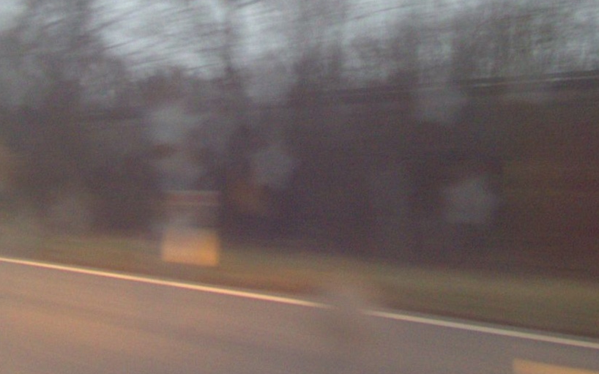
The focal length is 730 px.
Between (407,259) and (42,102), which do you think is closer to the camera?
(407,259)

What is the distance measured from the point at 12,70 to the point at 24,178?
2.94 m

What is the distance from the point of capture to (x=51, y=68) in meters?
18.8

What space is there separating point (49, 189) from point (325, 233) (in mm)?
7333

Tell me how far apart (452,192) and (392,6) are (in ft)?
11.4

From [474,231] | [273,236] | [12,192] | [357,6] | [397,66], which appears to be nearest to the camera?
[474,231]

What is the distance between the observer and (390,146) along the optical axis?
1336 cm

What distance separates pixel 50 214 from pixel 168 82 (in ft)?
15.1

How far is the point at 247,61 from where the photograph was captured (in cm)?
1487

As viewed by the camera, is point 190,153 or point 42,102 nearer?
point 190,153

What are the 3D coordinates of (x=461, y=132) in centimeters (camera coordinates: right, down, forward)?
(272, -92, 1271)

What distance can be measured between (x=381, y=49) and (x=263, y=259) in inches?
189

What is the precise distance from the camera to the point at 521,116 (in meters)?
11.5

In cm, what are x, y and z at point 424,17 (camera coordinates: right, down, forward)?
(224, -299, 1338)

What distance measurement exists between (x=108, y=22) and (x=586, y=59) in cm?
1327

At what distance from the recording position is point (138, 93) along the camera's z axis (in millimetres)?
16616

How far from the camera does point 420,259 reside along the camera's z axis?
482 inches

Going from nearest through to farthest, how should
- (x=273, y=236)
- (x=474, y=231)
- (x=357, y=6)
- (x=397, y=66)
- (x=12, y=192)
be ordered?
(x=474, y=231)
(x=357, y=6)
(x=397, y=66)
(x=273, y=236)
(x=12, y=192)

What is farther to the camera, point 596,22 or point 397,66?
point 397,66

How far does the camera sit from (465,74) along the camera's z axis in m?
12.4

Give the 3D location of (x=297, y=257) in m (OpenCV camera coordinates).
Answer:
(-0.04, 1.06, 11.60)

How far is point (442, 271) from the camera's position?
10.6 m

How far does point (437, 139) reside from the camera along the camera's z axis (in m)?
13.2
